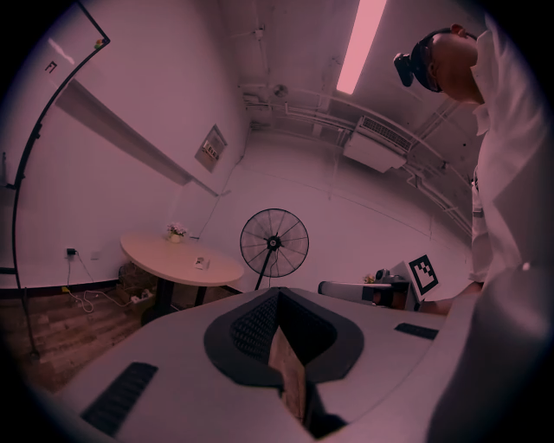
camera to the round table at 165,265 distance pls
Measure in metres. Approx. 0.56m
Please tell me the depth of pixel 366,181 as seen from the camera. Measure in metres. Approx. 2.18m
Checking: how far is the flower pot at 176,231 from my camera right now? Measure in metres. Approx. 1.00m
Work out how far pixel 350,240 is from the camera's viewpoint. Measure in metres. Approx. 2.05m
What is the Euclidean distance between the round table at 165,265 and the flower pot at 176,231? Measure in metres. Approx. 0.55m
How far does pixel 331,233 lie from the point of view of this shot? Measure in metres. Approx. 2.08m
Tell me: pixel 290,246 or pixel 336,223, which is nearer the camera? Pixel 290,246
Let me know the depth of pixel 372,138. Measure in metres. Approx. 1.58m
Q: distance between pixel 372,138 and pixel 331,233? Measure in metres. Approx. 1.67m
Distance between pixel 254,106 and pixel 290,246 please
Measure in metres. Approx. 2.39m
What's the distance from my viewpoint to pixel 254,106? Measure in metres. Approx. 1.82m
